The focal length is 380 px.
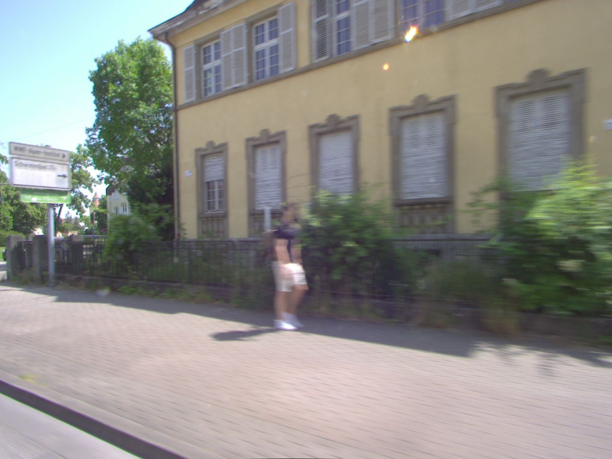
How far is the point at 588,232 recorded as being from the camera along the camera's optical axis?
5106 millimetres

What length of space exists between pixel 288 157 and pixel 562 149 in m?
6.73

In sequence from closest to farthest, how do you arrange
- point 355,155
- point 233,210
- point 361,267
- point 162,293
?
point 361,267
point 162,293
point 355,155
point 233,210

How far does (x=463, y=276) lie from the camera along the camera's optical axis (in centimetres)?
604

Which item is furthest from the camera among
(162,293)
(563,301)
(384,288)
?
(162,293)

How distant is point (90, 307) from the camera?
7439 millimetres

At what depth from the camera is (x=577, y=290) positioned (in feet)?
16.3

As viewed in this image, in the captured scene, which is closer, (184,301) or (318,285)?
(318,285)

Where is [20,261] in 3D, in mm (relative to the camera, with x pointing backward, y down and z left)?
(-12500, 1052, 9822)

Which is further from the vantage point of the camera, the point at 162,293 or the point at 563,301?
the point at 162,293

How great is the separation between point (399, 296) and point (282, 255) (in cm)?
194

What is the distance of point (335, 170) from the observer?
10.7m

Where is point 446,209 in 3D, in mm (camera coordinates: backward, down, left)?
(-9106, -472, -3338)

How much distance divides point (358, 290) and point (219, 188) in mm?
8463

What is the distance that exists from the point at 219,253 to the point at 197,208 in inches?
216

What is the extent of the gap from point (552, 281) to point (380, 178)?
534cm

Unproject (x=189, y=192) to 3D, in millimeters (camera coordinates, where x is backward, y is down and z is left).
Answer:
(-13708, -1321, 4280)

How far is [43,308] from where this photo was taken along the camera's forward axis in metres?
7.34

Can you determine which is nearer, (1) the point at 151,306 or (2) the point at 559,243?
(2) the point at 559,243

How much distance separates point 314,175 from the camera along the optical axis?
35.8ft

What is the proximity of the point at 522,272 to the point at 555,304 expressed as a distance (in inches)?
21.0

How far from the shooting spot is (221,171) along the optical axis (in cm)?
1310

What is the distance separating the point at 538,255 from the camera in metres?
5.17
